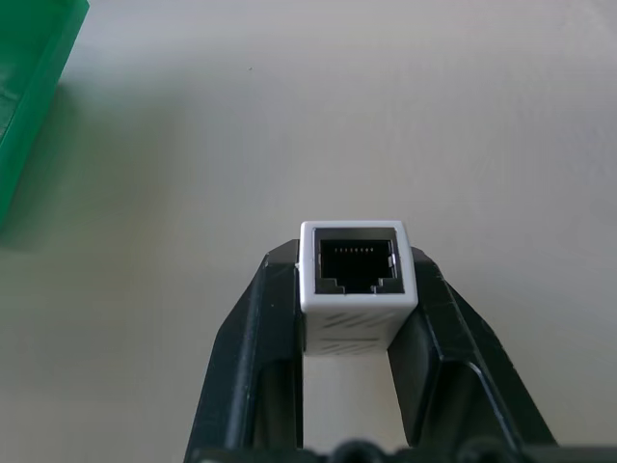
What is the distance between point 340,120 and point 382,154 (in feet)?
0.075

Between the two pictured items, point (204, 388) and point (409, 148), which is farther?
point (409, 148)

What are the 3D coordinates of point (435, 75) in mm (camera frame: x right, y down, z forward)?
(54, -68, 161)

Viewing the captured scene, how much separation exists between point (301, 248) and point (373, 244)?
1.5 cm

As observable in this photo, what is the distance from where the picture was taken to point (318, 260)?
2.89 inches

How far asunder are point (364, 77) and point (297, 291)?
12.1 centimetres

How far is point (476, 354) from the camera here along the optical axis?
0.061 m

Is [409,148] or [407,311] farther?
[409,148]

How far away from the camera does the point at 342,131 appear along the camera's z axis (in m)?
0.146

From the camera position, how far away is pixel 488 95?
15.6 centimetres

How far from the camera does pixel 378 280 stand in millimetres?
79

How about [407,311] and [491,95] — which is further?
[491,95]

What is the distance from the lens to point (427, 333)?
0.209 ft

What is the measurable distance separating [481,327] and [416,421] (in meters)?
0.020

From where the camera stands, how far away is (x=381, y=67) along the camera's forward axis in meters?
0.163

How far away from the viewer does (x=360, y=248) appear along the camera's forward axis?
0.253ft

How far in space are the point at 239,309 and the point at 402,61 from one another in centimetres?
14.3

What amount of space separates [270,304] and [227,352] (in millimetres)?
11

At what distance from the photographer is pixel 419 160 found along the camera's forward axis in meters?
0.140

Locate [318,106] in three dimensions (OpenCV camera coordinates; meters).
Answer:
(0.004, -0.052, 0.153)

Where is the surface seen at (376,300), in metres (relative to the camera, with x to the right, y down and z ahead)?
(0.012, 0.012, 0.068)
